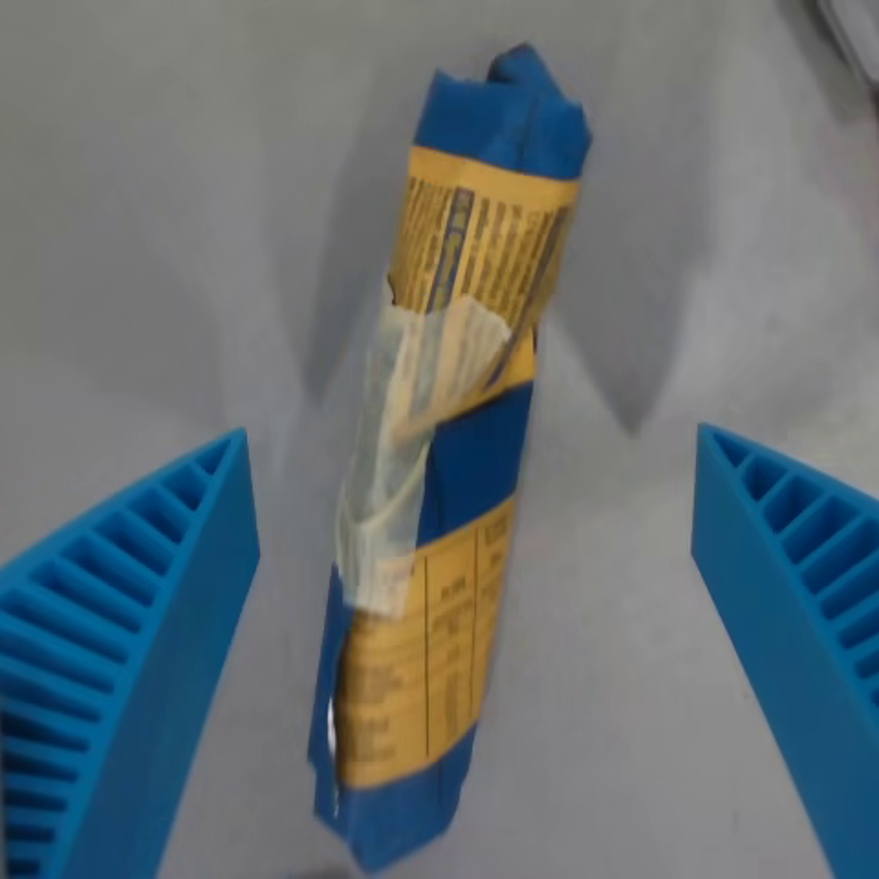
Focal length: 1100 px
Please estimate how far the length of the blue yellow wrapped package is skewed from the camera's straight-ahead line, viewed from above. ~6°
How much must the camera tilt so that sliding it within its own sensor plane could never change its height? ~21°
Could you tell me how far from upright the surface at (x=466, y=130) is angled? ~48°
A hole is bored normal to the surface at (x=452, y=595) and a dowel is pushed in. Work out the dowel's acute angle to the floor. ~40°
